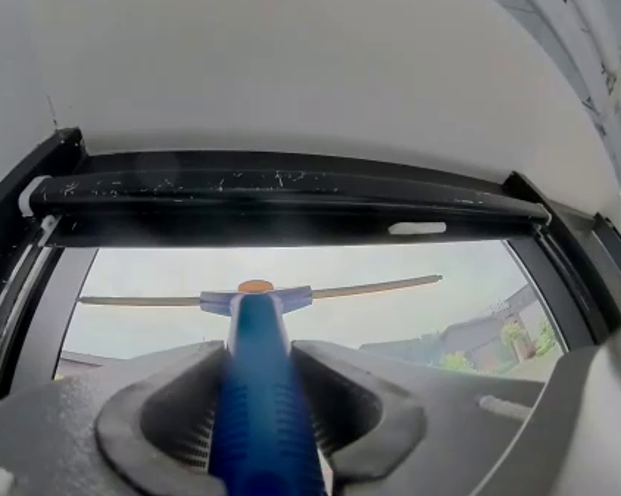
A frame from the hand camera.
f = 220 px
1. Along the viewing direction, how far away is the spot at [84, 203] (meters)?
Around 0.124 m.
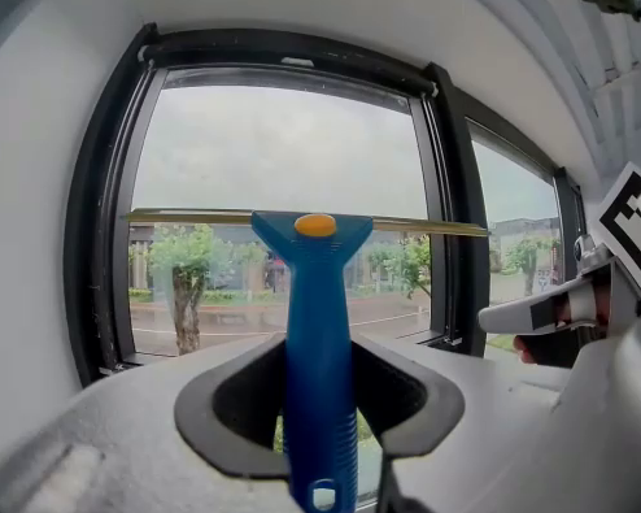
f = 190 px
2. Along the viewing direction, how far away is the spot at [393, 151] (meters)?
Around 0.512 m.
